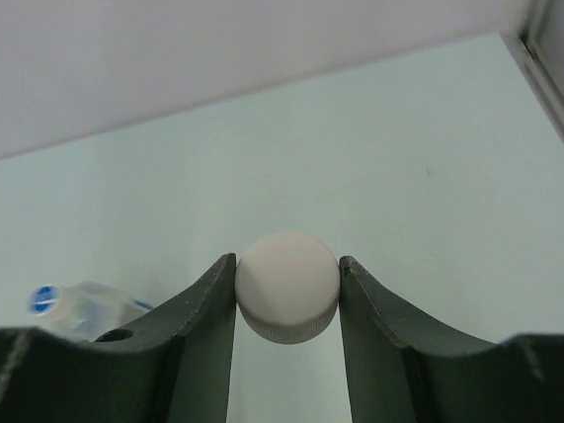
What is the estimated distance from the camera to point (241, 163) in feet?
1.97

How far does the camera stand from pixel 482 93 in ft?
1.80

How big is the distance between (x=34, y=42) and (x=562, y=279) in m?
0.76

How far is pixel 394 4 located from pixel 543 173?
1.044 feet

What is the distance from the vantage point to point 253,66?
0.64 m

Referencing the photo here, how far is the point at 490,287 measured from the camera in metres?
0.42

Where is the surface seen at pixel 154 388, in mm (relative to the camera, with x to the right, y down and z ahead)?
(-20, 28, 60)

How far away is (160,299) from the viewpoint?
522mm

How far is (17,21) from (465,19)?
2.154 feet

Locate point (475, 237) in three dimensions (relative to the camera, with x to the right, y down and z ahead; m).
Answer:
(0.232, 0.031, 0.453)

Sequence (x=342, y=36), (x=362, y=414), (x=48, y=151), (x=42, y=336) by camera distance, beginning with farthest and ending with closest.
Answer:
(x=48, y=151) → (x=342, y=36) → (x=362, y=414) → (x=42, y=336)

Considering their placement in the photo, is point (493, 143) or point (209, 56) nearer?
point (493, 143)

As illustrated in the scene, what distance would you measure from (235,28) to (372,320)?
0.58 metres

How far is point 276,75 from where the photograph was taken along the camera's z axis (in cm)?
65.9

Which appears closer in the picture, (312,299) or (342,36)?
(312,299)

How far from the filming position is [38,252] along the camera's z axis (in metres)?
0.62

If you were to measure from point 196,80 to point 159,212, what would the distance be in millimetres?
233

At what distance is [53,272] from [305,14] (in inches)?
21.36

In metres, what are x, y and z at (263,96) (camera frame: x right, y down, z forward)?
(-0.031, -0.194, 0.658)

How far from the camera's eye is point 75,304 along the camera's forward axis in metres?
0.34

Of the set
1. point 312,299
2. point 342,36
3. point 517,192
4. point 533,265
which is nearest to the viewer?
point 312,299

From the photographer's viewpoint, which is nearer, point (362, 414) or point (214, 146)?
point (362, 414)

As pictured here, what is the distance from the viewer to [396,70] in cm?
61.1
